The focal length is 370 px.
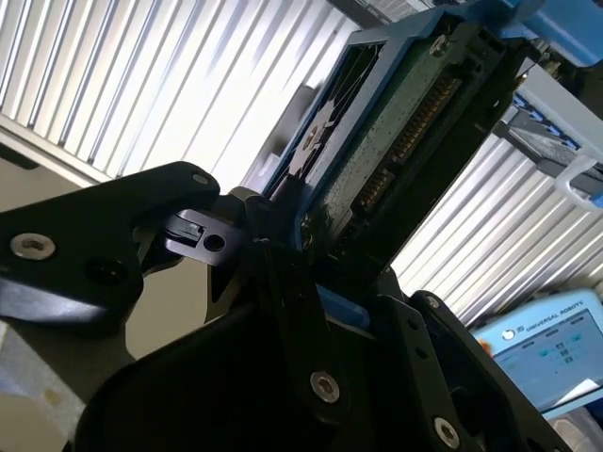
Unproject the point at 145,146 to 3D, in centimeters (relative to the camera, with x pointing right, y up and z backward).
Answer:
(-19.8, 9.9, -47.6)

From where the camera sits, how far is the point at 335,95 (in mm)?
165

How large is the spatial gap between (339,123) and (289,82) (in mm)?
320

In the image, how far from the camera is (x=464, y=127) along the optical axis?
10.3 cm

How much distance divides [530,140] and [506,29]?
37.6 cm

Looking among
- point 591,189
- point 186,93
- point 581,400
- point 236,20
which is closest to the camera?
point 591,189

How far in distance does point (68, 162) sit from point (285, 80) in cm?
30.9

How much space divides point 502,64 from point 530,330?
0.53 meters

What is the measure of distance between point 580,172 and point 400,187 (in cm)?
31.1

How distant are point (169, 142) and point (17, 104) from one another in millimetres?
196

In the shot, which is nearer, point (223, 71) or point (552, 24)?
point (552, 24)

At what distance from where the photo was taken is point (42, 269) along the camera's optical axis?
0.210ft

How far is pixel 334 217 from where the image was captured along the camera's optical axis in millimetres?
119

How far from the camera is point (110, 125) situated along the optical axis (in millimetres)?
468

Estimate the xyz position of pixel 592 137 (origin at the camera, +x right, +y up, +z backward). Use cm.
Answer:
(22.1, 6.6, -27.9)

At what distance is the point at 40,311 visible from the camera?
63 mm

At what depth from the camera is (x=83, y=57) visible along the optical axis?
0.44 m

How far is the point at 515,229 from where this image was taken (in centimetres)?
49.5

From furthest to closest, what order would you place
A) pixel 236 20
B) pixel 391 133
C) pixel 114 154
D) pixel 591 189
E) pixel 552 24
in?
1. pixel 114 154
2. pixel 236 20
3. pixel 591 189
4. pixel 391 133
5. pixel 552 24

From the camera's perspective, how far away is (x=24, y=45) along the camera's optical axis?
1.433 feet

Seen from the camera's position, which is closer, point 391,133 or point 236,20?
point 391,133

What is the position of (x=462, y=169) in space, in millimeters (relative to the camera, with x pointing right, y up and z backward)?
(46, 16, -106)

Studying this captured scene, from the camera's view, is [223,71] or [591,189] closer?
[591,189]
